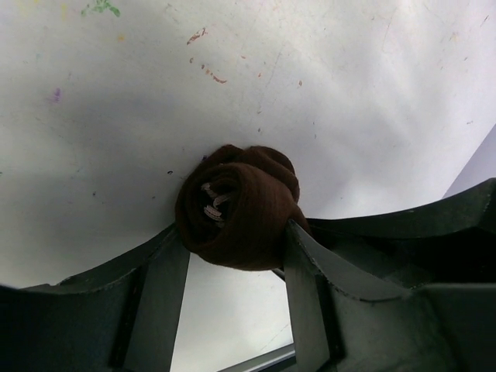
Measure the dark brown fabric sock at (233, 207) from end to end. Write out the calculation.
Physical size ≈ 5.9 cm
Opposite edges: (175, 207), (298, 207)
Size in pixels = 298 − 175 = 123 px
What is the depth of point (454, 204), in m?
0.10
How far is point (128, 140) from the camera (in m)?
0.11
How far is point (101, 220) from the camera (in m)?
0.12
